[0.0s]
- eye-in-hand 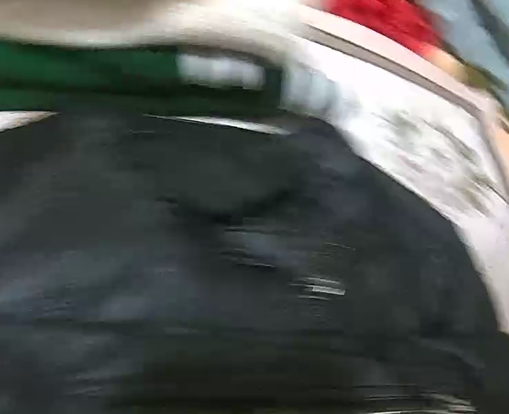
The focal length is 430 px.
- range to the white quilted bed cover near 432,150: 382 mm.
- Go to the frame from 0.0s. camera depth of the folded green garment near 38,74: 268 mm.
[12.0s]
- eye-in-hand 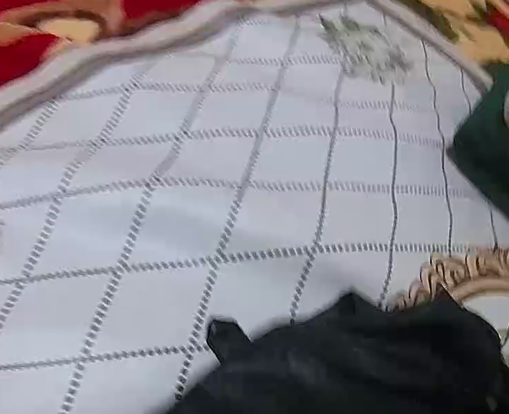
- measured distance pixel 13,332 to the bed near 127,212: 100 mm.
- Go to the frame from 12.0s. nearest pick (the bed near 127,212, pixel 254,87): The bed near 127,212.
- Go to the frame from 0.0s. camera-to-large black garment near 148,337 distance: 195 mm.
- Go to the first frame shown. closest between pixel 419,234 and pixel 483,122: Pixel 419,234.
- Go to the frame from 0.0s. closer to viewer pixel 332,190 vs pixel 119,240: Pixel 119,240.
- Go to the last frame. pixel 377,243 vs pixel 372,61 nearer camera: Pixel 377,243.
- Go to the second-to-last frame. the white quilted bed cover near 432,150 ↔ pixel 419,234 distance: 140 mm.
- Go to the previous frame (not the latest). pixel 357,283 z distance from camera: 243 mm.
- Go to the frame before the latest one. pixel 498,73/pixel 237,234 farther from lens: Pixel 498,73.
